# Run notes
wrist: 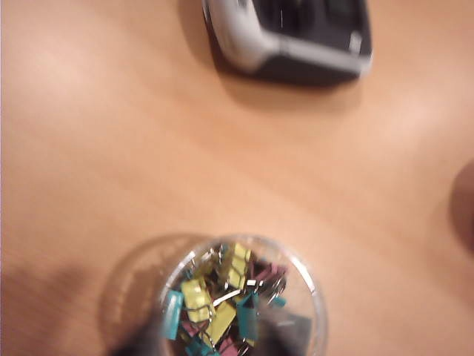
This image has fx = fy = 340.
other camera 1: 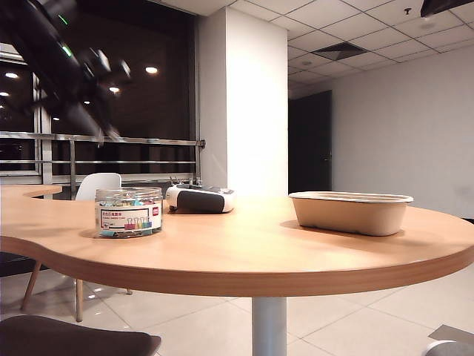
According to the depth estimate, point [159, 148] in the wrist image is 26.1 centimetres from the camera.
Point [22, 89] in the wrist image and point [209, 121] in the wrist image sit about 13.6 centimetres from each other.
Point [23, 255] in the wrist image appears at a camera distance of 21.4 centimetres.
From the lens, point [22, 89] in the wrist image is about 24.1 centimetres away.
